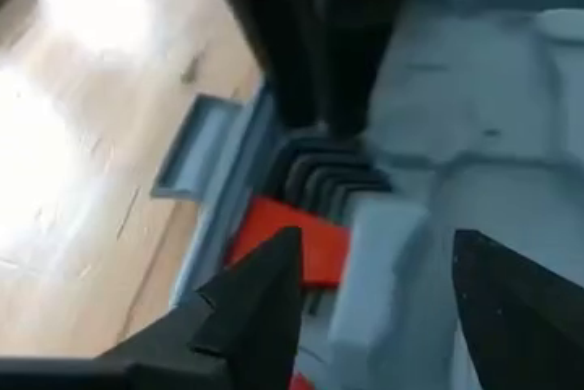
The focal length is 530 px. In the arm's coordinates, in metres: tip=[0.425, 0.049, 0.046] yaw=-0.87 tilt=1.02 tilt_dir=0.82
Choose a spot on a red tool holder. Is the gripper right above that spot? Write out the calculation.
Red tool holder: at (323, 252)
Where the gripper would land: (394, 312)
Error right in the picture ≈ -0.020 m
Error up in the picture ≈ 0.022 m
Picture right, in the arm's axes = (cos(yaw), sin(yaw)) = (cos(-0.87), sin(-0.87)) = (0.645, -0.764)
Picture up, in the arm's axes = (-sin(yaw), cos(yaw)) = (0.764, 0.645)
Move = error right * picture right + error up * picture up = -0.020 * (0.645, -0.764) + 0.022 * (0.764, 0.645) = (0.004, 0.029) m
New position = tip + move = (0.425, 0.049) + (0.004, 0.029) = (0.429, 0.078) m
Distance to move = sqrt(0.004^2 + 0.029^2) = 0.029 m
Lined up (within 0.02 m)? 0.029 >= 0.02, so no
